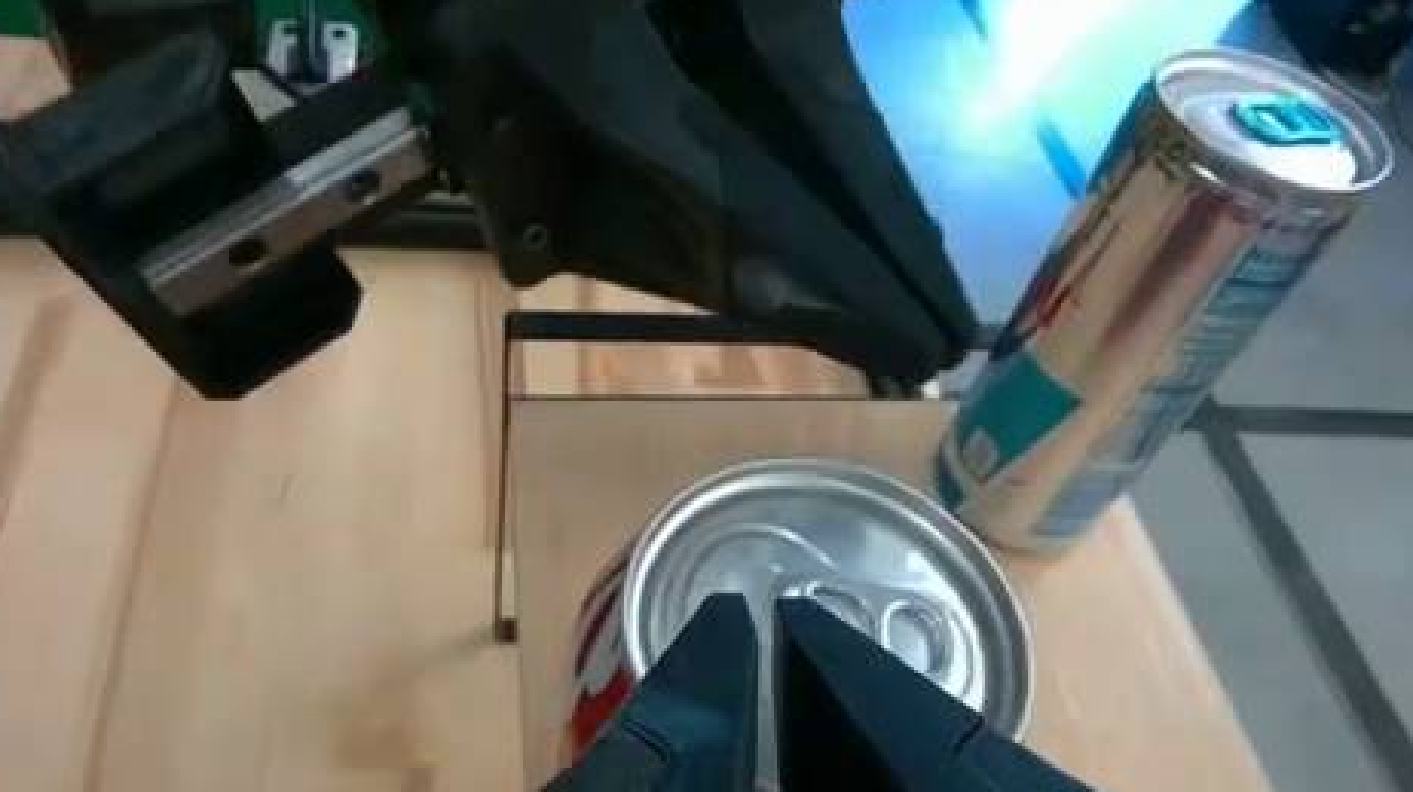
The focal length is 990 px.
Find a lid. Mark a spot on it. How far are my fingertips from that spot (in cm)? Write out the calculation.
Where the fingertips would meet: pixel (784, 646), depth ≈ 10.9 cm
Lid: pixel (1276, 120), depth ≈ 21.0 cm
Forward = object depth − fingertip depth = 21.0 − 10.9 = 10.1 cm
Right of the fingertips ≈ 11.6 cm
Down from the fingertips ≈ -9.5 cm
Distance = √(forward² + right² + down²) = √(10.1² + 11.6² + (-9.5)²) = 18.1 cm
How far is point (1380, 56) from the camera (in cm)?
281.0
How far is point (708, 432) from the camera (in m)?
0.307
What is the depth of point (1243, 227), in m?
0.208
